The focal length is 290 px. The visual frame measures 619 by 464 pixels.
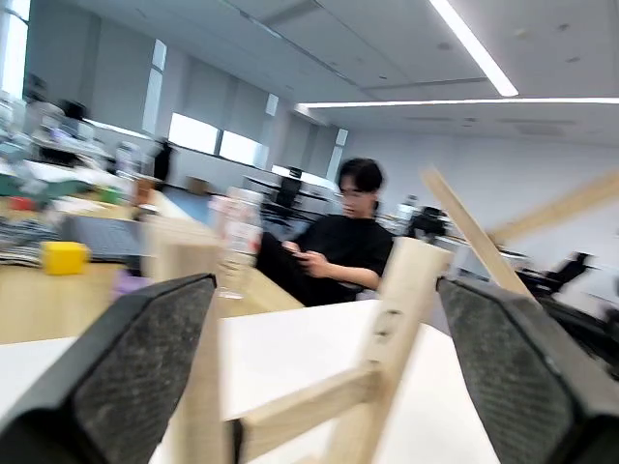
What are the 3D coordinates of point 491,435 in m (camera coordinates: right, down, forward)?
(0.042, 0.044, 0.071)

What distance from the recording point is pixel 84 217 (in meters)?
0.784

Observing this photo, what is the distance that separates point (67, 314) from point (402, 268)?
0.478 m

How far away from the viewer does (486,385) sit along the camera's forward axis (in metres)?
0.071

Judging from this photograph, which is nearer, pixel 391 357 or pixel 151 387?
pixel 151 387

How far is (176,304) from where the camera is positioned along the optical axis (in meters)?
0.075

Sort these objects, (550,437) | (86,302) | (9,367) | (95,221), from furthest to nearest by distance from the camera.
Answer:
1. (95,221)
2. (86,302)
3. (9,367)
4. (550,437)

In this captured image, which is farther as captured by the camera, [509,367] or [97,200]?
[97,200]

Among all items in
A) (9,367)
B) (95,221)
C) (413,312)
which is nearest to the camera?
(413,312)

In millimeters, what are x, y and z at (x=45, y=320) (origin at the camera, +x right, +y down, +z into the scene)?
(-369, 90, 395)

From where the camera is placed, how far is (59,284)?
1.587ft

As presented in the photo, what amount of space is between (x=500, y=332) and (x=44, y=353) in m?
0.433

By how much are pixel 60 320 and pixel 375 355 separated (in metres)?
0.445

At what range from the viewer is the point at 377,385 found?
20.6 cm

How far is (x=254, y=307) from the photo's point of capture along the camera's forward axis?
1.948 feet

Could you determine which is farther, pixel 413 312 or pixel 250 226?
pixel 250 226

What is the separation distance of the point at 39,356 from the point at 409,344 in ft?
1.254

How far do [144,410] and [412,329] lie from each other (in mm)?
171

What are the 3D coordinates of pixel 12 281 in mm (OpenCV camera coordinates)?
(-479, 44, 452)

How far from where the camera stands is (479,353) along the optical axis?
0.075m

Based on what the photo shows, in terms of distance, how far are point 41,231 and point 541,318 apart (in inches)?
33.36

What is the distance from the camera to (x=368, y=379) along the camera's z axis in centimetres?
19.9

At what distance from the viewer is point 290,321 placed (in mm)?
548
